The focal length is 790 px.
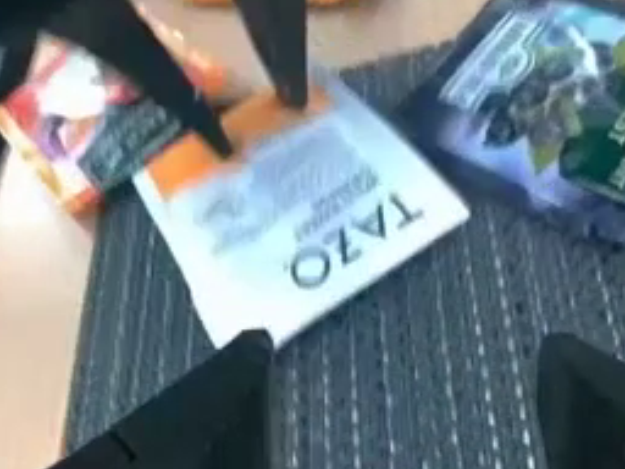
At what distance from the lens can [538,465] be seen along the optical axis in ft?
0.517

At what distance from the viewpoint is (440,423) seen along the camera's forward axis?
0.556 ft

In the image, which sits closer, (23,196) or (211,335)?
(211,335)

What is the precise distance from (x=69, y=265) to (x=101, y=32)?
7.8cm

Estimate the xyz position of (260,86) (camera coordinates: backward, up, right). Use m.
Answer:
(-0.247, 0.045, -0.016)

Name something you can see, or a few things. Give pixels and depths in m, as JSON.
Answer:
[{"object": "white Tazo sachet", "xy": [303, 225], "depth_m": 0.210}]

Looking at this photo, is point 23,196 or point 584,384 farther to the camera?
point 23,196

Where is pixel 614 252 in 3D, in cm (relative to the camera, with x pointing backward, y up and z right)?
(-17.6, -0.4, 6.8)

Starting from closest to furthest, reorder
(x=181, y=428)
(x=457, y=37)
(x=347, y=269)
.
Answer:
1. (x=181, y=428)
2. (x=347, y=269)
3. (x=457, y=37)

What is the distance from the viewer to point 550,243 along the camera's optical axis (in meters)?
0.183

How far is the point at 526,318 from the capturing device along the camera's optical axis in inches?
6.90

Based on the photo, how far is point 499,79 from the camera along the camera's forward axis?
21.3 centimetres

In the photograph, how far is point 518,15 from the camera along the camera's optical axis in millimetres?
222

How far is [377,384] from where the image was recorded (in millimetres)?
179

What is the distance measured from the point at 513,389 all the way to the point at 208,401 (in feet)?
0.338

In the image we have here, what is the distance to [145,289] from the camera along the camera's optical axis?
22.0cm

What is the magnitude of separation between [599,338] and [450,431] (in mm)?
37
